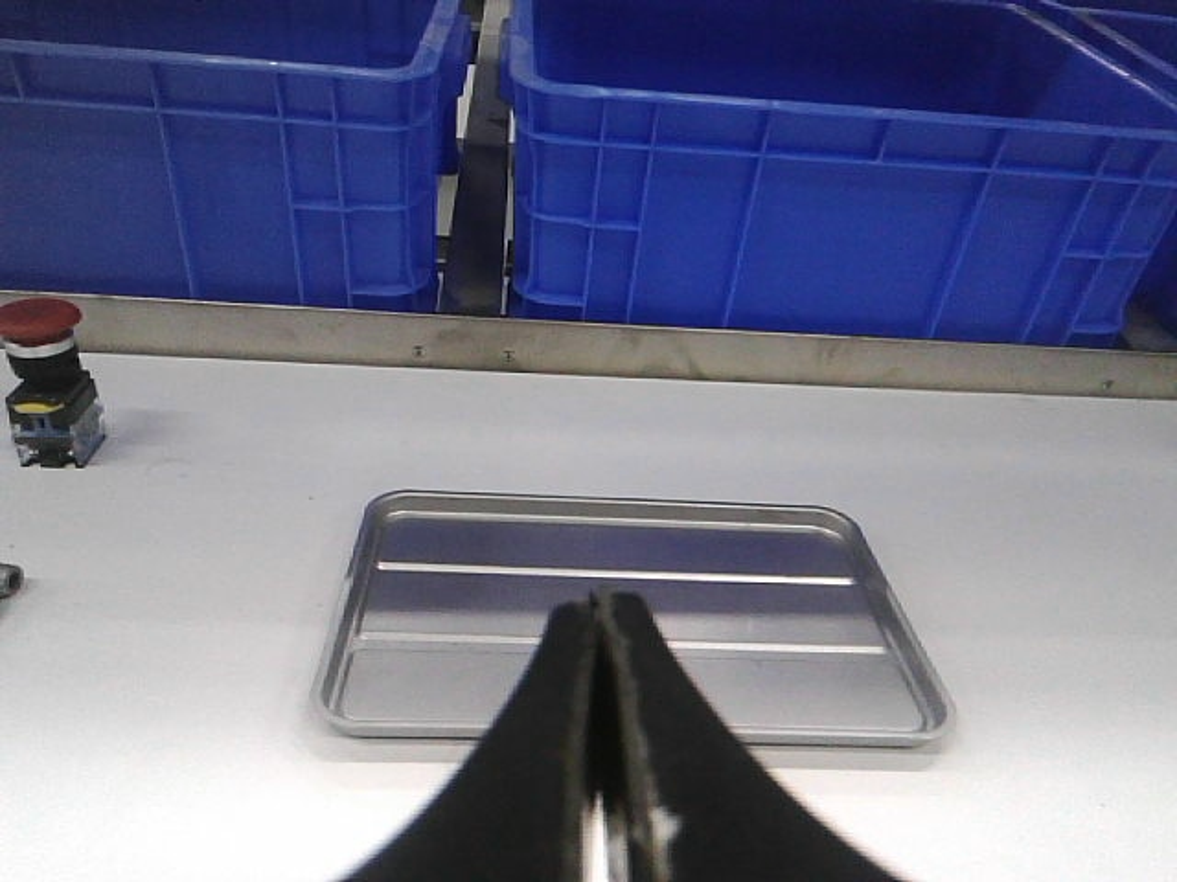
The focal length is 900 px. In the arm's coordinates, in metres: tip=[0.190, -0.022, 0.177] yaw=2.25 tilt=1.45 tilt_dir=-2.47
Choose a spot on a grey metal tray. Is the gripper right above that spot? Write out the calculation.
Grey metal tray: pixel (773, 621)
Spot straight below the gripper: below the picture
Offset right in the picture ≈ 0.084 m
Offset up in the picture ≈ 0.219 m
Picture right, in the arm's axes = (cos(yaw), sin(yaw)) = (cos(2.25), sin(2.25)) = (-0.628, 0.778)
Picture up, in the arm's axes = (-sin(yaw), cos(yaw)) = (-0.778, -0.628)
Move = offset right * picture right + offset up * picture up = 0.084 * (-0.628, 0.778) + 0.219 * (-0.778, -0.628) = (-0.223, -0.072) m
Goal = tip + move = (0.190, -0.022) + (-0.223, -0.072) = (-0.033, -0.094) m
Distance to move = sqrt((-0.223)^2 + (-0.072)^2) = 0.234 m
Lined up (within 0.02 m)? 0.234 >= 0.02, so no
